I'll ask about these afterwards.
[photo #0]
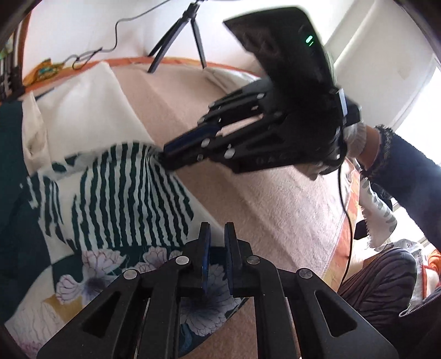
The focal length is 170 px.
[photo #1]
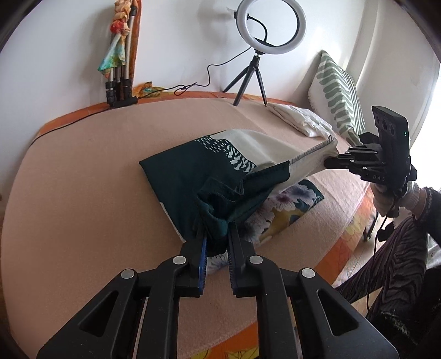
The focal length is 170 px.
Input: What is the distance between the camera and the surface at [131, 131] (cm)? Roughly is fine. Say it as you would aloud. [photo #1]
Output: Twenty-nine centimetres
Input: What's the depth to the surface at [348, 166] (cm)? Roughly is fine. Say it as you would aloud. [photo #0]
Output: Forty-one centimetres
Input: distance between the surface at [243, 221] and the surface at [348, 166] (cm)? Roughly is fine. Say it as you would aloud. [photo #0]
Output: Forty-seven centimetres
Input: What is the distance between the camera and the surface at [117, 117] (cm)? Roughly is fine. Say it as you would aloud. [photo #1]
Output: Thirty-two centimetres
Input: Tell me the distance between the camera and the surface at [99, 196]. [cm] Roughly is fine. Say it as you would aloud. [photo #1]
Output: Eighteen centimetres
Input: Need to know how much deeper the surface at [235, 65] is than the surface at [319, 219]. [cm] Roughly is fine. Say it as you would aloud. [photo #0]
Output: Thirty-four centimetres
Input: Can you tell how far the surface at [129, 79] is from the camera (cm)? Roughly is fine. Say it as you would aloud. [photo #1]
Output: Thirty-four centimetres
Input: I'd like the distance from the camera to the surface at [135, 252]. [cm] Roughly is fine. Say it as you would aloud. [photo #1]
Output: Fifteen centimetres
